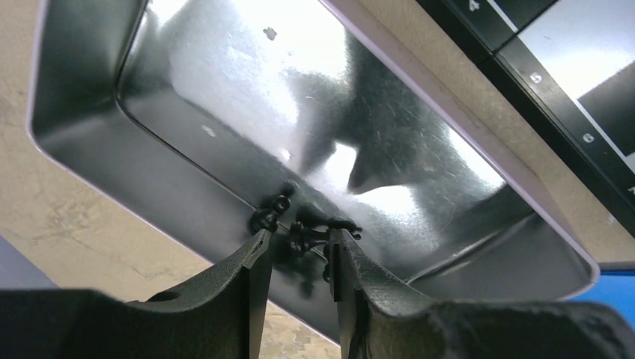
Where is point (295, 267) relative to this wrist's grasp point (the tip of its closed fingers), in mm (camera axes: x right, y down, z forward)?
(-7, 21, 25)

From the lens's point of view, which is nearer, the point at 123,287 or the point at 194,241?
the point at 194,241

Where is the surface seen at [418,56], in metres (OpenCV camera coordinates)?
(0.037, -0.049, 0.125)

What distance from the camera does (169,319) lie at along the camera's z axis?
1.71 inches

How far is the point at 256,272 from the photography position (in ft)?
0.328

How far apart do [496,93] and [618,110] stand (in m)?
0.038

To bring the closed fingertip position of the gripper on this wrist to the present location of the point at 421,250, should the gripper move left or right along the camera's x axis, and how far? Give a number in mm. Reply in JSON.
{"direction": "right", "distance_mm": 63}

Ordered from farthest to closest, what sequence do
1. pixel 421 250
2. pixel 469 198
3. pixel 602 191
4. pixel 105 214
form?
pixel 105 214, pixel 421 250, pixel 469 198, pixel 602 191

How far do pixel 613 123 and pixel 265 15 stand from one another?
5.22 inches

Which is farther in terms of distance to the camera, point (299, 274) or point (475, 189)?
point (299, 274)

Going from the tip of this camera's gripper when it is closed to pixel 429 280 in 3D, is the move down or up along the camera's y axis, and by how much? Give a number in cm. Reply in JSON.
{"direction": "down", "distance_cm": 3.0}

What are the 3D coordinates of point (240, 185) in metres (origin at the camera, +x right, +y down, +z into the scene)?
(-0.045, 0.002, 0.177)

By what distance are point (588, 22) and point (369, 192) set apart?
10.3 centimetres

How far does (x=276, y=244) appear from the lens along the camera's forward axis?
0.169 meters

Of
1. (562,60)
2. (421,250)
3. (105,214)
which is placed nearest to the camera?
(562,60)

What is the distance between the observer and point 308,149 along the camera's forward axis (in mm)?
156

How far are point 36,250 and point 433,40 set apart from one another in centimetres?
33.1

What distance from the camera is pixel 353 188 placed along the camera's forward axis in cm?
16.4

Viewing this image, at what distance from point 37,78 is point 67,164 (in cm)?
3.6

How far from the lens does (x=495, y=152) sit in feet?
0.331

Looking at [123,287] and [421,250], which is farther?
[123,287]

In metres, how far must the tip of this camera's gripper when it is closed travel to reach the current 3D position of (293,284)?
0.034

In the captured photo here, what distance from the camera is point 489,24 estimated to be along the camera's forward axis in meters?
0.102

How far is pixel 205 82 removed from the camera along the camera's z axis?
0.480ft

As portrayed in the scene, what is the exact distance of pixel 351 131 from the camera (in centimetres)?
14.6

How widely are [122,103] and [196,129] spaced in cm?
3.9

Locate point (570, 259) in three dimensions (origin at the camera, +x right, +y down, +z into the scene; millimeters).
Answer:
(91, 28, 116)
